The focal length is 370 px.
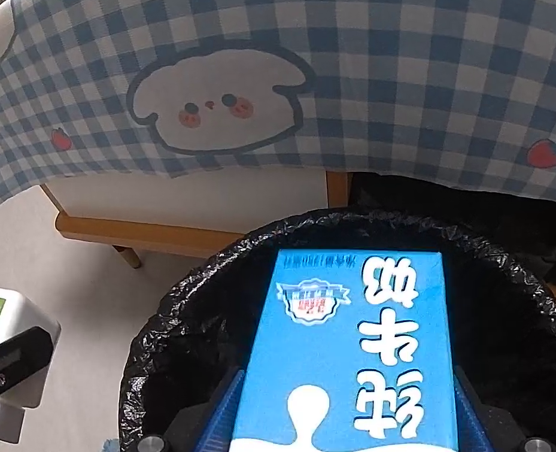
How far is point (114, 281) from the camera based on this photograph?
1.941ft

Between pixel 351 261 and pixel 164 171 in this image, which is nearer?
pixel 351 261

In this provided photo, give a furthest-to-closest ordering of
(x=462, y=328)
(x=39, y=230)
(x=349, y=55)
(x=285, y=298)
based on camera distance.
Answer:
(x=39, y=230), (x=462, y=328), (x=349, y=55), (x=285, y=298)

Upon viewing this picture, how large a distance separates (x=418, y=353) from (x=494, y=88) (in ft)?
0.460

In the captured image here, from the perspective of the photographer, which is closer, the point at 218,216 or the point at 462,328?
the point at 462,328

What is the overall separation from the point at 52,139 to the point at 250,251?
21.0 cm

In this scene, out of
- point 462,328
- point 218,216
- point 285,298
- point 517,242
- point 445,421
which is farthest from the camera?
point 218,216

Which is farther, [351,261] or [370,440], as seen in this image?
[351,261]

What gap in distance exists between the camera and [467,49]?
0.145 metres

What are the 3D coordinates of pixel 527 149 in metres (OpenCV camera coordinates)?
(0.138, -0.049, 0.173)

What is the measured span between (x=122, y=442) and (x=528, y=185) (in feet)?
0.962

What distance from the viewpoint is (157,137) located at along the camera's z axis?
250 millimetres

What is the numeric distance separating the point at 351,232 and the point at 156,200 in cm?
22.4

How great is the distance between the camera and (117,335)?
1.731ft

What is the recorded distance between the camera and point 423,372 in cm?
9.3

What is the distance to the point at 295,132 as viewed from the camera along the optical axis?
0.731ft

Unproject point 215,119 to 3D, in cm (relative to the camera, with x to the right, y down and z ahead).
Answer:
(-4.1, -6.8, 22.6)

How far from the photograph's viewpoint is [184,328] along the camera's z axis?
0.728 ft

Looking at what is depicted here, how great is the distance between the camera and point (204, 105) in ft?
0.715

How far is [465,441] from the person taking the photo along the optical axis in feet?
0.245

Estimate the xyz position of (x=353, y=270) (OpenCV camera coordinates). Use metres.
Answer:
(0.026, 0.015, 0.127)

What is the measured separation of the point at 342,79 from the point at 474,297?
173mm

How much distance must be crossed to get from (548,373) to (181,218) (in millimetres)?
365
